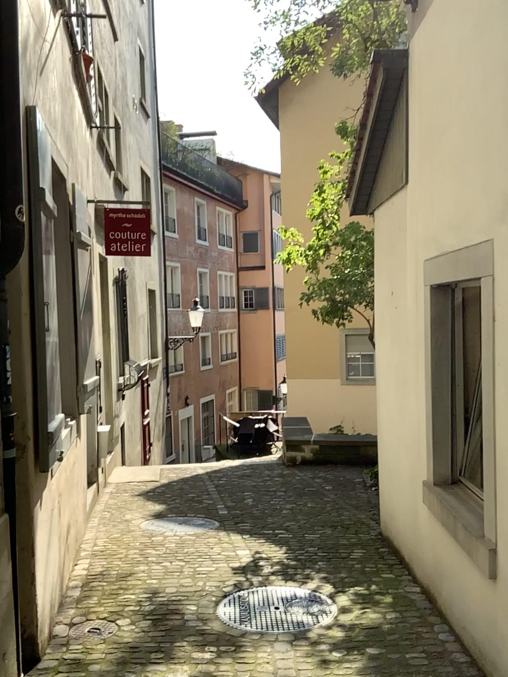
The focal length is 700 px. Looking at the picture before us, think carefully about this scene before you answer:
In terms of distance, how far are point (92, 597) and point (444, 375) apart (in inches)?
102

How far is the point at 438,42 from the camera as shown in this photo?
3.82 m

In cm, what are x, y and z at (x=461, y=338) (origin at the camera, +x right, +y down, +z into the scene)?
(122, 0, 409)

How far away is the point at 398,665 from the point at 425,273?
82.4 inches

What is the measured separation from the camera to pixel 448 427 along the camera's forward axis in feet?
13.7

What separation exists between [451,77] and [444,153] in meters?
0.36

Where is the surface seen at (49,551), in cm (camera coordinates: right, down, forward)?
(-115, 120, 392)

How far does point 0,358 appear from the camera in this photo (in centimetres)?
314

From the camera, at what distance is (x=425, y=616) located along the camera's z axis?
3.87 metres

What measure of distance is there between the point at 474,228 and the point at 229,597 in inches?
105

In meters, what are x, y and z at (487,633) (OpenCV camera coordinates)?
(1.04, 1.31, 3.06)

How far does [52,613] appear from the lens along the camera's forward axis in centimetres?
399

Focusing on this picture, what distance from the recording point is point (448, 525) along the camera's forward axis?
3.69m

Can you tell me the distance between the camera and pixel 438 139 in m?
3.76

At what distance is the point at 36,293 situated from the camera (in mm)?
3434

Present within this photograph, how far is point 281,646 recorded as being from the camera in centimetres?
352
